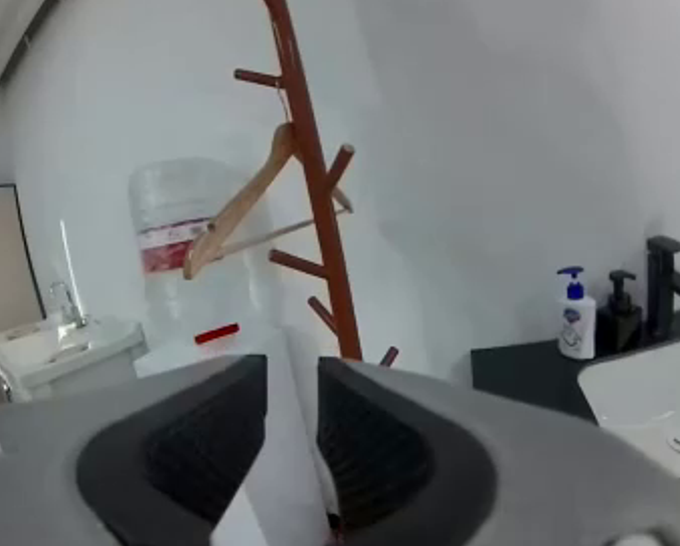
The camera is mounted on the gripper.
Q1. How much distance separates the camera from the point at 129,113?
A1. 32.0 inches

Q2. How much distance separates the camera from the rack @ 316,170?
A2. 15.1 inches

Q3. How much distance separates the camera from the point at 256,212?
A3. 28.5 inches

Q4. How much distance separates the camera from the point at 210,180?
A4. 24.9 inches

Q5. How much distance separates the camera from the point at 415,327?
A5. 27.1 inches

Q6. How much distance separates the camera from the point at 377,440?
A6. 3.2 inches

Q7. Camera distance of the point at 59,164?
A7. 42.1 inches

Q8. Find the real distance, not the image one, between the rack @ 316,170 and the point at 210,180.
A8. 14.7 inches

